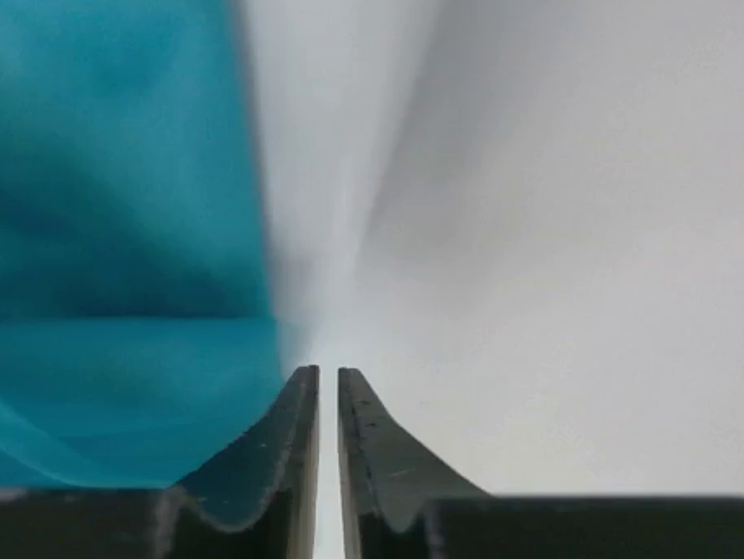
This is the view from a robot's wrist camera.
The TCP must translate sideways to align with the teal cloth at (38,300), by 3.5 inches to the left.
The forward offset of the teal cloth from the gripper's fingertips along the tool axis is 1.5 inches.
